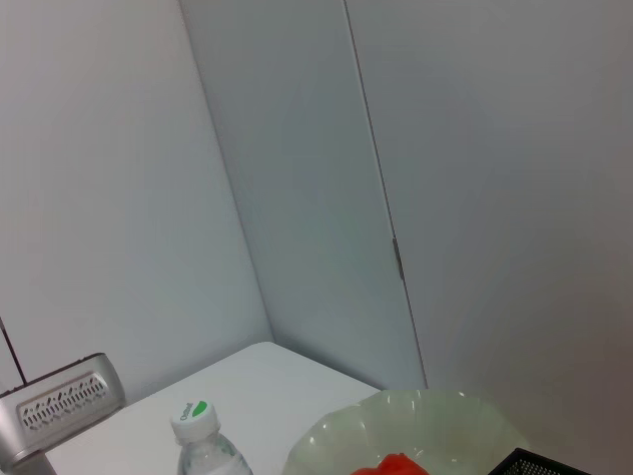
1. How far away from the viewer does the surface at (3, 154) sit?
78.0cm
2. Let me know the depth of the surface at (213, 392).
85.4cm
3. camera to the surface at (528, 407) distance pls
54.9cm
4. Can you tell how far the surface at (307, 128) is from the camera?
70.0cm
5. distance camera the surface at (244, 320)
99.3cm
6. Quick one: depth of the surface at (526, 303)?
50.7cm
